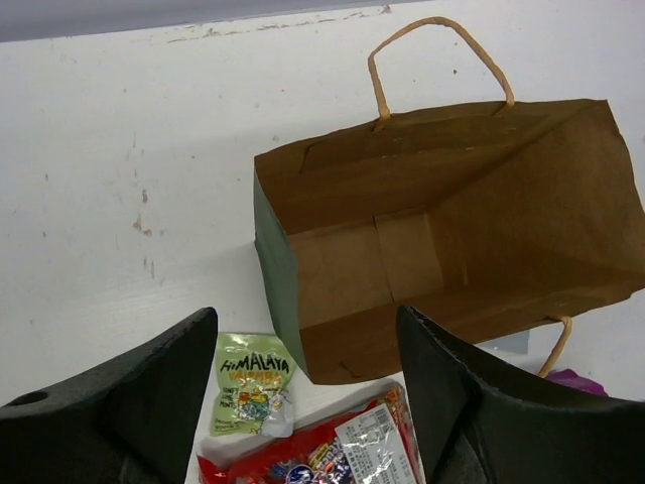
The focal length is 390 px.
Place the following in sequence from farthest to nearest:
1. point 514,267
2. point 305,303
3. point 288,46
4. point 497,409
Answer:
1. point 288,46
2. point 305,303
3. point 514,267
4. point 497,409

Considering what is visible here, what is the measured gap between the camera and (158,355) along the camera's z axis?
0.10 meters

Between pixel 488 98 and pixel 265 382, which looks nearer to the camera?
pixel 265 382

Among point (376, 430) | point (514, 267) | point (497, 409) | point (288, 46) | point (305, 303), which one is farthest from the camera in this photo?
point (288, 46)

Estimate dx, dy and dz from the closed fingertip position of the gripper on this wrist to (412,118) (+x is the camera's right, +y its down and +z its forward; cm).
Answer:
(5.3, -9.2, 6.1)

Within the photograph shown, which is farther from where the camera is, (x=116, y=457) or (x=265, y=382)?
(x=265, y=382)

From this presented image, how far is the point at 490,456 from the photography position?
0.07 m

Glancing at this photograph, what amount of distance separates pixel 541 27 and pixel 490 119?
46.8 centimetres

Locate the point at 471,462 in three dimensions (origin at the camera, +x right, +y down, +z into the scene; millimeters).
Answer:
(28, 43, 77)

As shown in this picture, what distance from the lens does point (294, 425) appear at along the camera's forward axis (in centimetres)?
42.9

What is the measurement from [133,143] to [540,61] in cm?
55.6

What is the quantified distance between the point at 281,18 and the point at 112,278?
374 millimetres

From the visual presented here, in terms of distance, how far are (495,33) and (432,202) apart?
0.29 m

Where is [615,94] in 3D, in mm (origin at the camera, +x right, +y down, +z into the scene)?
(421, -222, 571)

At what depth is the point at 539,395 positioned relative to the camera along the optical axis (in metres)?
0.07

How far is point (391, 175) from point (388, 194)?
6.4cm

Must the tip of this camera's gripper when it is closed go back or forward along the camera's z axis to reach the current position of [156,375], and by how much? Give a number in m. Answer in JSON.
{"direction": "back", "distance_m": 0.057}

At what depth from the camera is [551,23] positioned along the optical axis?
56.9cm

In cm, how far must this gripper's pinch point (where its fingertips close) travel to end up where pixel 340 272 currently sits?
31.1

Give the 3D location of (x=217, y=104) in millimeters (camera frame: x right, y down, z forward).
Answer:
(-132, -167, 463)

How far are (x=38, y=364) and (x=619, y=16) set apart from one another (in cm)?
89.7

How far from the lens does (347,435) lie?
39.8 cm

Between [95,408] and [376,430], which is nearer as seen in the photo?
[95,408]

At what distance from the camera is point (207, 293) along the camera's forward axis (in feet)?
1.41

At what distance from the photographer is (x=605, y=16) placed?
589 millimetres

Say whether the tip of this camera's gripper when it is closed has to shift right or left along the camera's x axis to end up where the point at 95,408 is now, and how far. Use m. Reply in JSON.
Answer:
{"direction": "left", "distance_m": 0.032}

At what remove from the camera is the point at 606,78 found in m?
0.57
